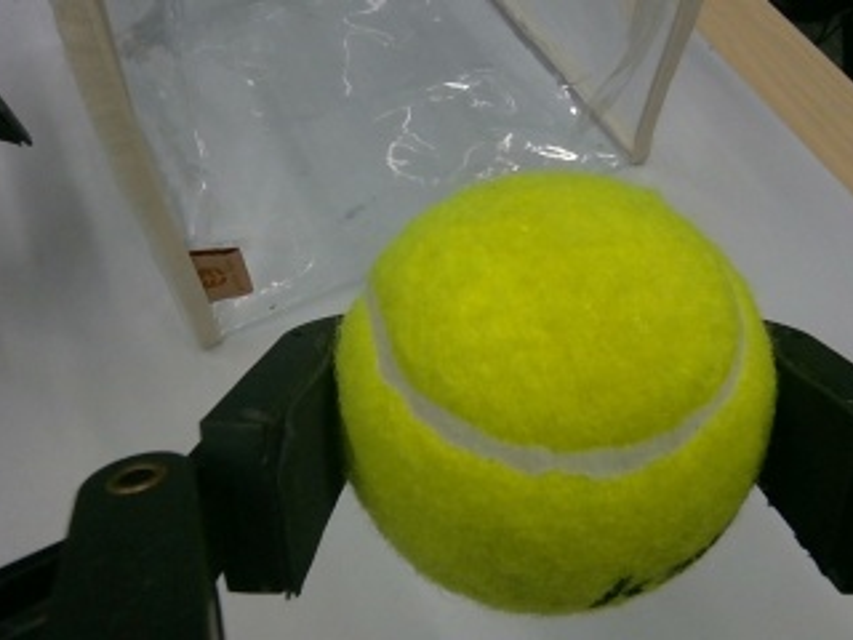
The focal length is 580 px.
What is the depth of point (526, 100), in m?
0.343
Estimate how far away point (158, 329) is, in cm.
26.1
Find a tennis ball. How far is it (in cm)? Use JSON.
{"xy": [558, 377], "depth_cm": 6.8}
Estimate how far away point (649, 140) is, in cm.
31.2
